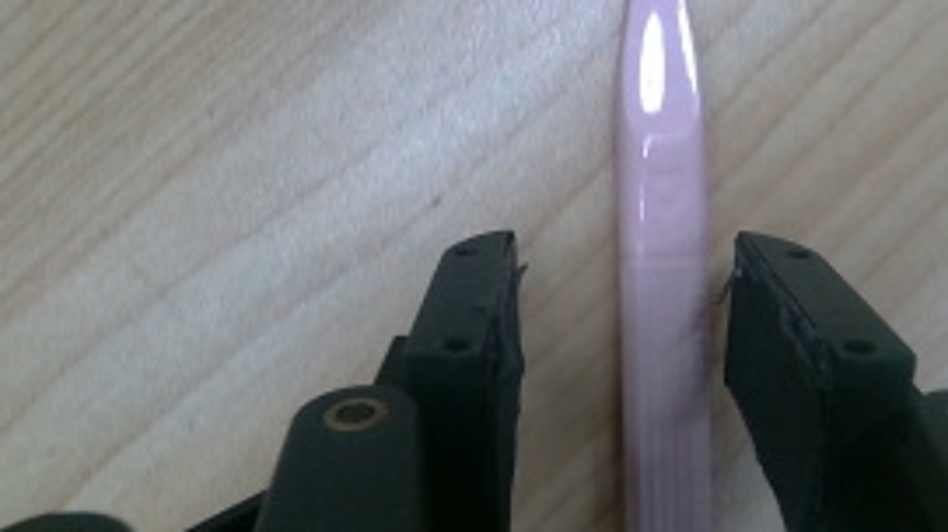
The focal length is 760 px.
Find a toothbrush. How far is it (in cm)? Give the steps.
Pixel: (662, 124)
Edges: (623, 309), (707, 307)
Size in the image = √((707 − 623)² + (309 − 307)²) = 84 px
Real size ≈ 1.3 cm
Distance = focal length × real size ÷ size in the image = 760 × 1.3 ÷ 84 = 11.8 cm
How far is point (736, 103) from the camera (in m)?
0.114
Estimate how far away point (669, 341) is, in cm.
11.4
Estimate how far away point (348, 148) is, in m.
0.112
